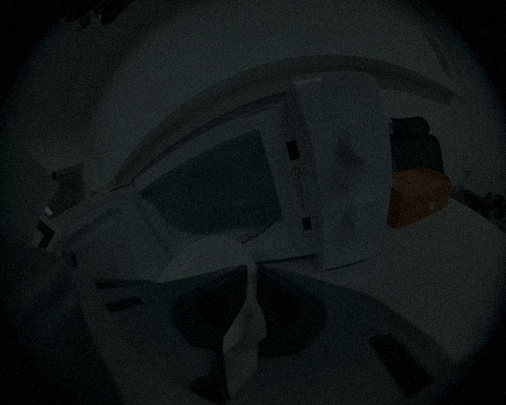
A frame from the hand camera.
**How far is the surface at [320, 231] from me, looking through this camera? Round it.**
Around 0.14m.

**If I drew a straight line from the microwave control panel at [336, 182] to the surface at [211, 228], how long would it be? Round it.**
Around 0.33m.

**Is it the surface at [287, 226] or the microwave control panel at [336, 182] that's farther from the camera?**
The surface at [287, 226].

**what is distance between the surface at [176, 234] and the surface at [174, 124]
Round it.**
Around 0.27m.

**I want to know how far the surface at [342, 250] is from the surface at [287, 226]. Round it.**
Around 0.09m.

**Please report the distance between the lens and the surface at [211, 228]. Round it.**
Around 0.35m.

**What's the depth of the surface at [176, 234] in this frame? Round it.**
Around 0.30m.

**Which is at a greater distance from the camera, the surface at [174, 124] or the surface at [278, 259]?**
The surface at [278, 259].

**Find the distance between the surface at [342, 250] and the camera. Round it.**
Around 0.13m.

